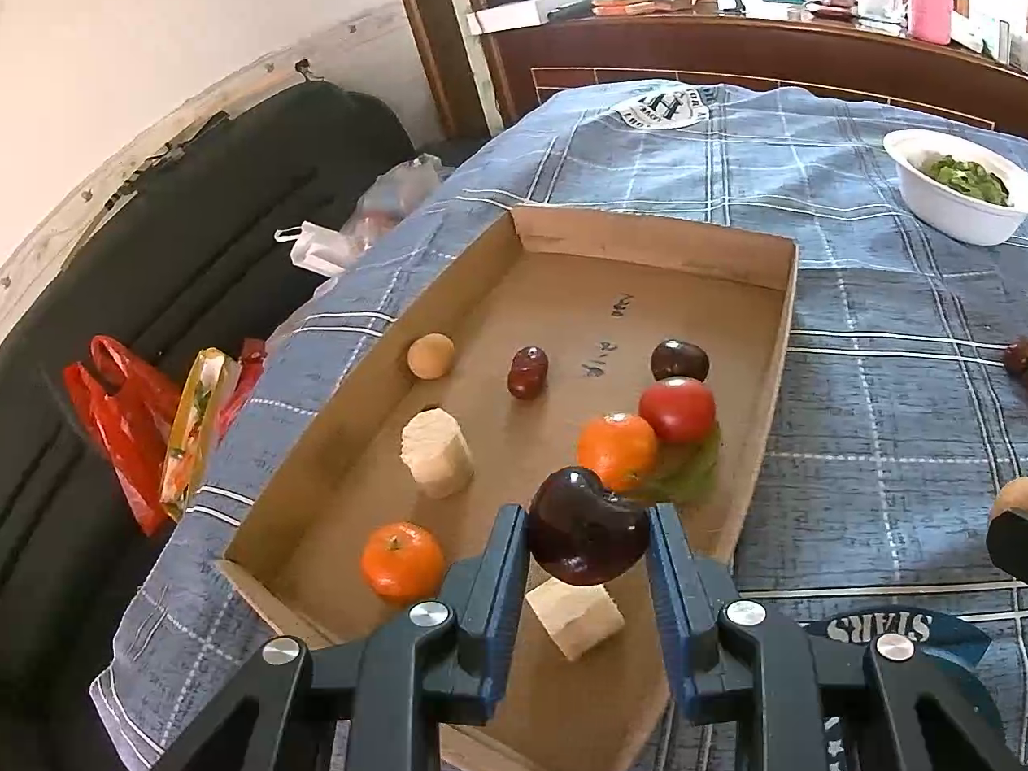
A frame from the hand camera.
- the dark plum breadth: 2.9 centimeters
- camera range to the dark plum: 11.0 centimeters
